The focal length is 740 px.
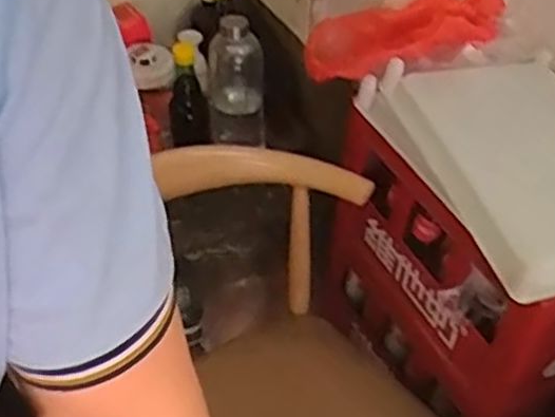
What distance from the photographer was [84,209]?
26.7cm

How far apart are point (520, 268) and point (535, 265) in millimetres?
16

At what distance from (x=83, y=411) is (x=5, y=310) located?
7.7cm

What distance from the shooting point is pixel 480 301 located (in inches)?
36.98

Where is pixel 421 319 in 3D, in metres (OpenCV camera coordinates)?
(0.207, 0.159, 1.040)

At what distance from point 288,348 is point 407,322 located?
7.45 inches

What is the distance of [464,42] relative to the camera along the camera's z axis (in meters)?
0.982

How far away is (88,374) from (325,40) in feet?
2.584

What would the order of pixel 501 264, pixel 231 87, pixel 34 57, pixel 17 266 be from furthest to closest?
pixel 231 87 → pixel 501 264 → pixel 17 266 → pixel 34 57

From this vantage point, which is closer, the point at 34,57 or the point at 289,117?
the point at 34,57

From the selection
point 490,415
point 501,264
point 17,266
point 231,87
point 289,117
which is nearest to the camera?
point 17,266

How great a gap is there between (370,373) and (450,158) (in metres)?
0.395

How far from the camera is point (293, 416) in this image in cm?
103.9

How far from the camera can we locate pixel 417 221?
100.5 cm

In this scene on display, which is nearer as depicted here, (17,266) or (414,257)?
(17,266)

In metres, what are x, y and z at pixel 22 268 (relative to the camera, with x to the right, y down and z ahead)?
(-0.086, 0.021, 0.258)

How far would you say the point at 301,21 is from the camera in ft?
3.798

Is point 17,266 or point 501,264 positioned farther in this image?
point 501,264

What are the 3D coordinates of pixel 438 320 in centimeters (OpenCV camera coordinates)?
(22.3, 15.5, 100.0)

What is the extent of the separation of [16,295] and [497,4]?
0.982 meters

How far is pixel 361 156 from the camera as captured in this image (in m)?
1.084

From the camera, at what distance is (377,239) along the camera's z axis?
3.551 feet

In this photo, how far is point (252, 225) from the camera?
1201 millimetres
